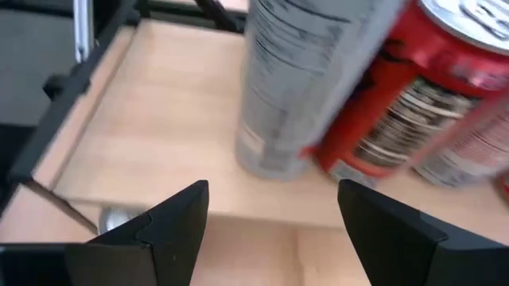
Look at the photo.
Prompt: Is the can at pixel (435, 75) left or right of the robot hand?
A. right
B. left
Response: A. right

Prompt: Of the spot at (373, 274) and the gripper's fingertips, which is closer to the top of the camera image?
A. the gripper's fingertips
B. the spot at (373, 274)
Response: A. the gripper's fingertips

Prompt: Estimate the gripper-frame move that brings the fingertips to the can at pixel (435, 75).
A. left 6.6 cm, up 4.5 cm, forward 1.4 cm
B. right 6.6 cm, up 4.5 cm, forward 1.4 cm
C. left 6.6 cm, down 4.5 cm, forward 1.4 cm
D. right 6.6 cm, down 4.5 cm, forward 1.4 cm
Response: B. right 6.6 cm, up 4.5 cm, forward 1.4 cm

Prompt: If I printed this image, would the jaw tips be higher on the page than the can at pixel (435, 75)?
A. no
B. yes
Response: A. no

